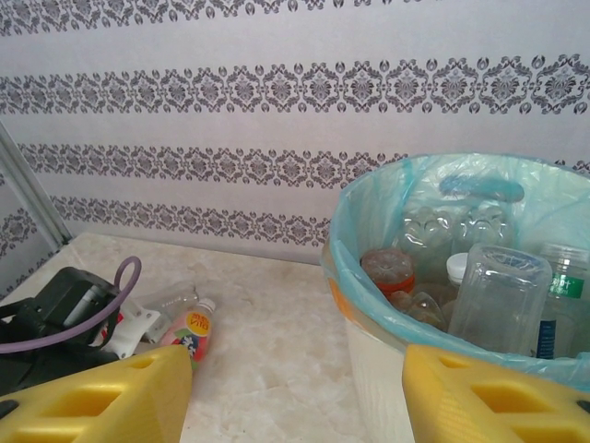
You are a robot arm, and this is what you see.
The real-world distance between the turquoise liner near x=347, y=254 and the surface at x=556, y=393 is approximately 0.228m.
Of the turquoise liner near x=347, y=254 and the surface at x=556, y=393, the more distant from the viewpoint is the turquoise liner near x=347, y=254.
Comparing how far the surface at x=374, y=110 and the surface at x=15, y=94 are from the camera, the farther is the surface at x=15, y=94.
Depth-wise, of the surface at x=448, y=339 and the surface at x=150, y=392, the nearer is the surface at x=150, y=392.
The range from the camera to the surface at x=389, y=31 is 0.452m.
